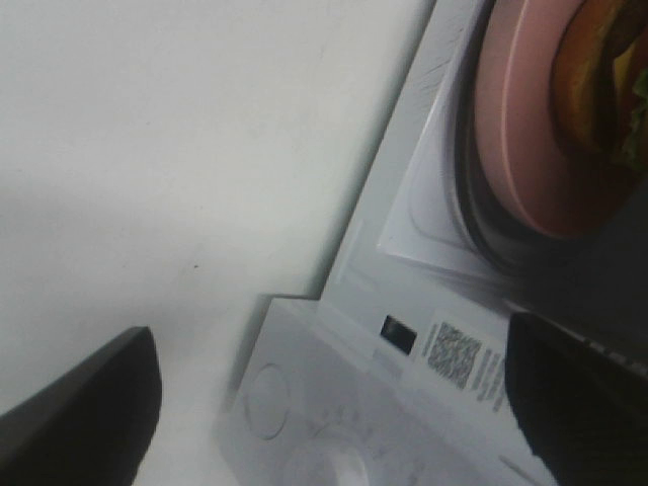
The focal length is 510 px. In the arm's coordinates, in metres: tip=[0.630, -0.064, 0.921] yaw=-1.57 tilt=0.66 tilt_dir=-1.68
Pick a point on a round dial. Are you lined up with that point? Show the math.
Round dial: pixel (339, 466)
Where the gripper would land, going straight down: (114, 183)
Error right in the image ≈ 0.040 m
Error up in the image ≈ -0.099 m
Image right, in the arm's axes = (cos(yaw), sin(yaw)) = (cos(-1.57), sin(-1.57)) = (0.001, -1.000)
Image up, in the arm's axes = (-sin(yaw), cos(yaw)) = (1.000, 0.001)
Move = error right × image right + error up × image up = 0.040 × (0.001, -1.000) + (-0.099) × (1.000, 0.001) = (-0.099, -0.040) m
Goal = tip + move = (0.630, -0.064) + (-0.099, -0.040) = (0.531, -0.104) m
Distance to move = √((-0.099)² + (-0.040)²) = 0.107 m
Lined up (within 0.02 m)? 0.107 ≥ 0.02, so no
